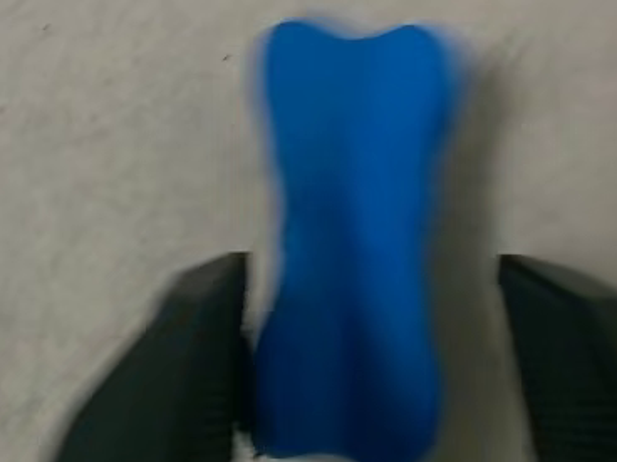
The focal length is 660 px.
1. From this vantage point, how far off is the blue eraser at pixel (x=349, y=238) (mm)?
The blue eraser at pixel (x=349, y=238) lies at roughly 99 millimeters from the camera.
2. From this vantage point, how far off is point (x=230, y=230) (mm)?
The distance between the lens and point (x=230, y=230) is 133 millimeters.
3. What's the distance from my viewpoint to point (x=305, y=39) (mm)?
Point (x=305, y=39) lies at roughly 119 millimeters from the camera.
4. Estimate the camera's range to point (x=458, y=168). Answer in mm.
In camera coordinates, point (x=458, y=168) has a depth of 122 millimeters.
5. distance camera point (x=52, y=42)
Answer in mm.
The distance between the lens and point (x=52, y=42) is 152 millimeters.
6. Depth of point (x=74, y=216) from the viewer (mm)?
Point (x=74, y=216) is at a depth of 138 millimeters.
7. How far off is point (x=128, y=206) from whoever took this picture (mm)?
Point (x=128, y=206) is at a depth of 137 millimeters.
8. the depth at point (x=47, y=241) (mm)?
From the lens, point (x=47, y=241) is about 137 millimeters away.
